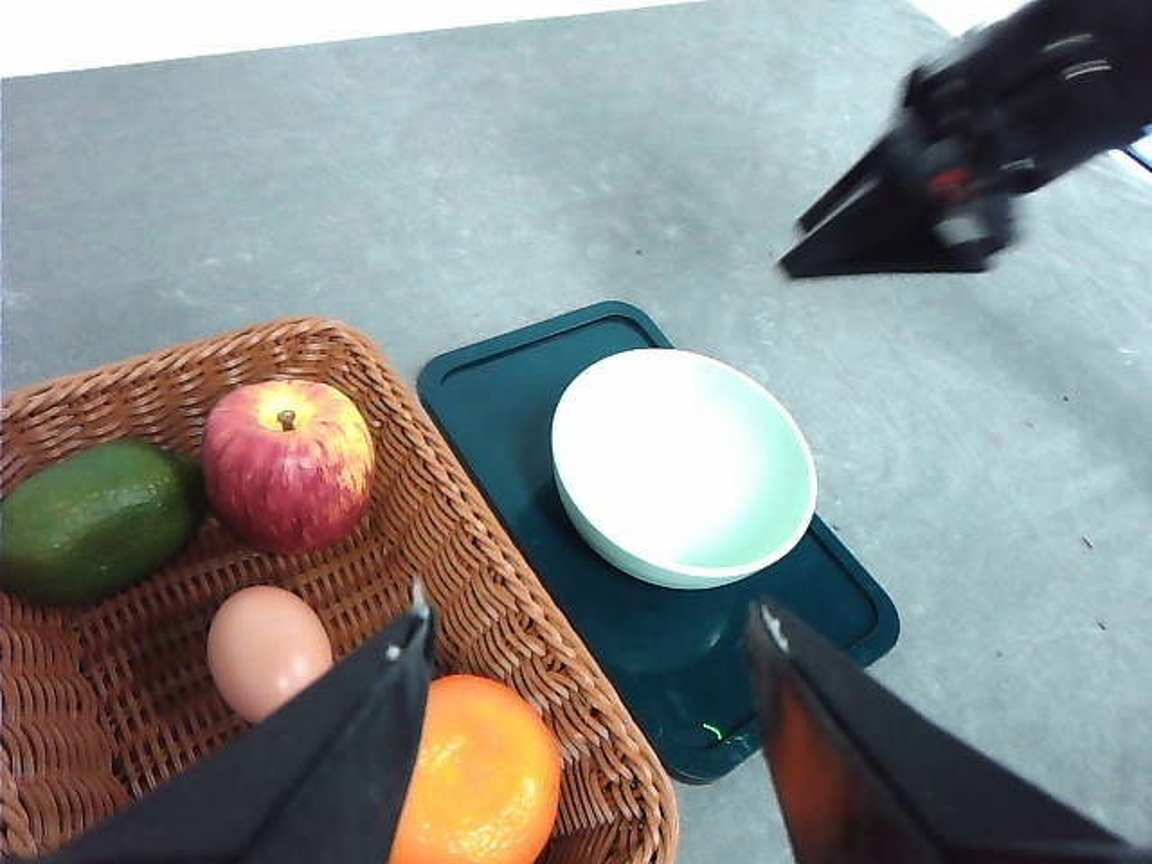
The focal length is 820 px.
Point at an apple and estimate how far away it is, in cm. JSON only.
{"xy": [285, 458], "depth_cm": 33.5}
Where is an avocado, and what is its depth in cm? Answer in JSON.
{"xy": [105, 513], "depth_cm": 32.3}
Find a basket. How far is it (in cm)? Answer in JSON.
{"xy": [110, 710], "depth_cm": 32.8}
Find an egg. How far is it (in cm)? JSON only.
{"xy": [270, 647], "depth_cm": 31.7}
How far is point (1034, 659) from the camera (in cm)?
45.7
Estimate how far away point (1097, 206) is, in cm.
79.7
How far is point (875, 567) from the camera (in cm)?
47.2
